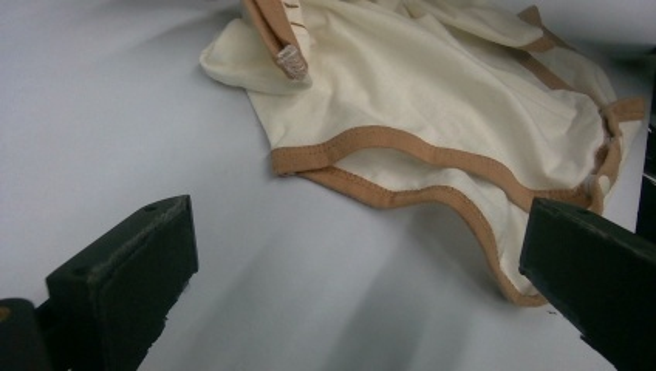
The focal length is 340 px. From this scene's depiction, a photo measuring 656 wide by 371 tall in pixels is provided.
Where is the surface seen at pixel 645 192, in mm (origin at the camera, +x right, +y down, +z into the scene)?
(176, 4, 184)

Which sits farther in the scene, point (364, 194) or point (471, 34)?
point (471, 34)

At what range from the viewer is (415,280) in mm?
130

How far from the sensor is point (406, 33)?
0.17 meters

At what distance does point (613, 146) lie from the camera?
164 millimetres

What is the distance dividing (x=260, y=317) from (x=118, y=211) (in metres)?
0.07

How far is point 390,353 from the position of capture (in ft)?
0.38

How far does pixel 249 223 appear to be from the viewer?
5.15 inches

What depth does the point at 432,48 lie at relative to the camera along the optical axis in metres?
0.17

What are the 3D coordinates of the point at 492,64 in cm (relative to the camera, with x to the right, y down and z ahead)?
(9.8, -7.2, 19.9)

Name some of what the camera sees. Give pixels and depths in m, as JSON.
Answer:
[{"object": "strap", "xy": [279, 39], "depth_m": 0.142}, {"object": "garment", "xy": [433, 93], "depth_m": 0.169}]

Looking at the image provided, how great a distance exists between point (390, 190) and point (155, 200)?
0.09m

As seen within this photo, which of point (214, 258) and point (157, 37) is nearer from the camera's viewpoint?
point (214, 258)

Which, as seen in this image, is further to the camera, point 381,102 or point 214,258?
point 381,102

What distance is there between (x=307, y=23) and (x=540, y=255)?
0.15 metres

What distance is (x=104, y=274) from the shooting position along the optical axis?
5.2cm

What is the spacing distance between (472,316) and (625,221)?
102mm

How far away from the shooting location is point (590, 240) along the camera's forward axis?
0.07 metres
